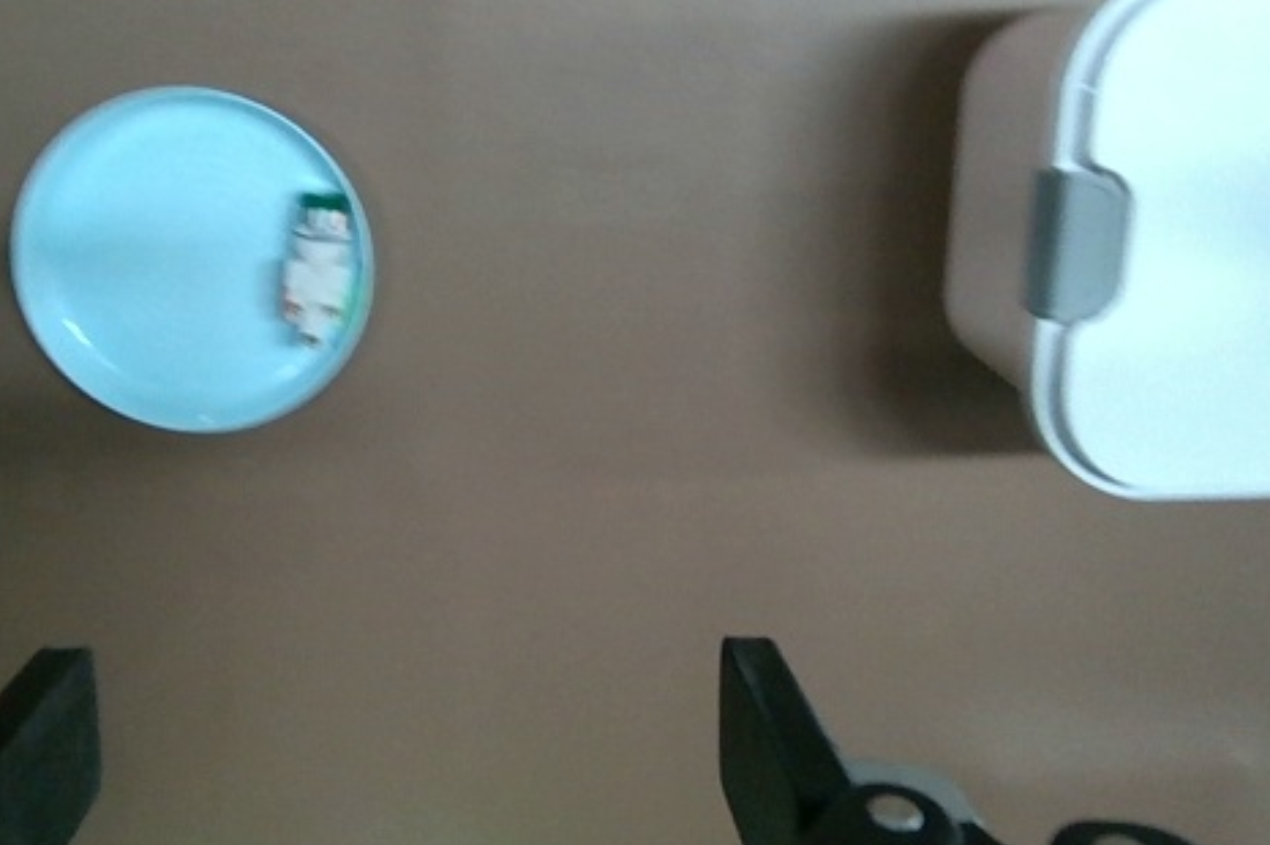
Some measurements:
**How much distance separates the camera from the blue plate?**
approx. 57.1 centimeters

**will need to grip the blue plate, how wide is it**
approx. 19.1 centimeters

